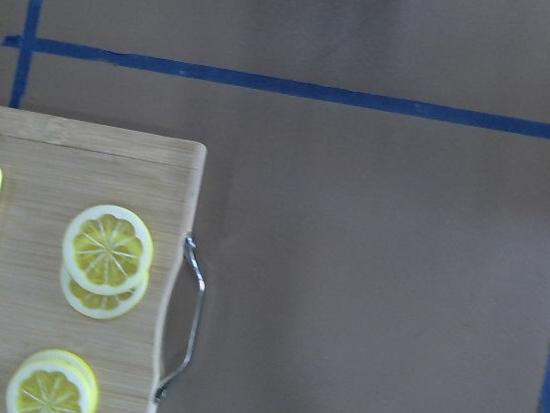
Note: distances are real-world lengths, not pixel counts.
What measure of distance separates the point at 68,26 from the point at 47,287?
7.19 inches

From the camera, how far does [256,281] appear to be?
320 millimetres

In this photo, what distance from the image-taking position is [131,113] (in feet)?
1.06

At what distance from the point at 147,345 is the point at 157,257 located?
6.0 cm

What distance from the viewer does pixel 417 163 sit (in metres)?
0.32

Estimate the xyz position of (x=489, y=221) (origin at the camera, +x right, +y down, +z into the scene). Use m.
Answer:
(0.145, 0.011, 0.314)

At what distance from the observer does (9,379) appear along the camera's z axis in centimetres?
30.8

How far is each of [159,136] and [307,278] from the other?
14.0 cm

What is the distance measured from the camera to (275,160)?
32.0cm

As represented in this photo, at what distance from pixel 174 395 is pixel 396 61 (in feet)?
0.91

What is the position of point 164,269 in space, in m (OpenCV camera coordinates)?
(-0.074, 0.042, 0.306)

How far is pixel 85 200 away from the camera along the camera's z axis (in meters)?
0.31

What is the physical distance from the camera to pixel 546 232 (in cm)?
31.3

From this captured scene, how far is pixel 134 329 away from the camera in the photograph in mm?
306

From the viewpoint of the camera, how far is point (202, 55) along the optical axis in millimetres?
322

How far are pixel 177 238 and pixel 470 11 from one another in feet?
0.82

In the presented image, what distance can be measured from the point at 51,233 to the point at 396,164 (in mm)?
238

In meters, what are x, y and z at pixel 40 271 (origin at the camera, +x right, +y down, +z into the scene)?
(-0.158, 0.044, 0.308)
